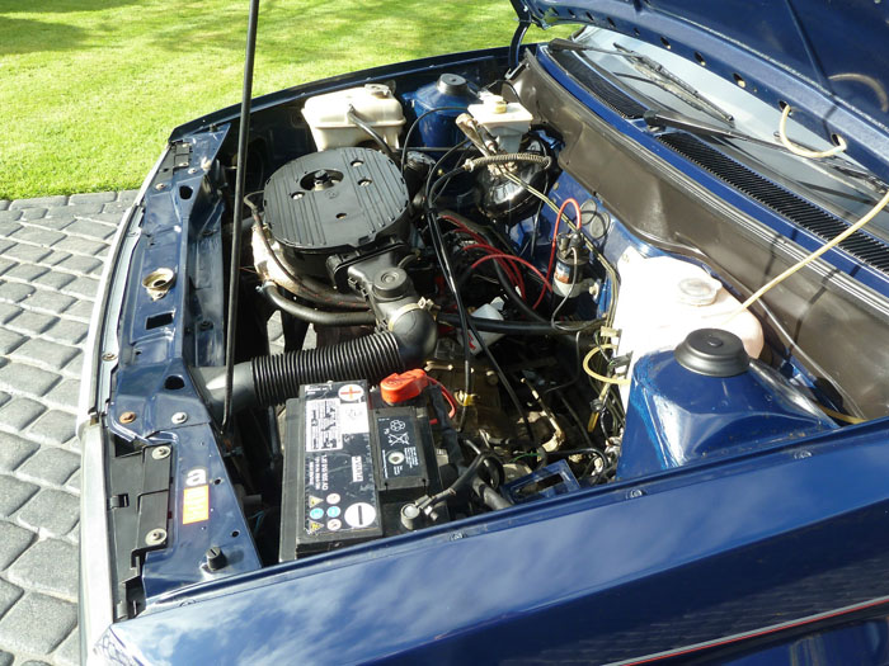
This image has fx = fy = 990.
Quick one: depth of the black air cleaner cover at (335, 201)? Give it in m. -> 1.61
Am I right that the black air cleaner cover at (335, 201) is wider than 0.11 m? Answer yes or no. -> Yes.
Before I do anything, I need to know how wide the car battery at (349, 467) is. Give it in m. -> 0.18
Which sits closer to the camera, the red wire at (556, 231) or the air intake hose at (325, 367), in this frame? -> air intake hose
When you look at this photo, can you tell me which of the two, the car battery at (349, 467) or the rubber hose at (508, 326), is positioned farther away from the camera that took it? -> rubber hose
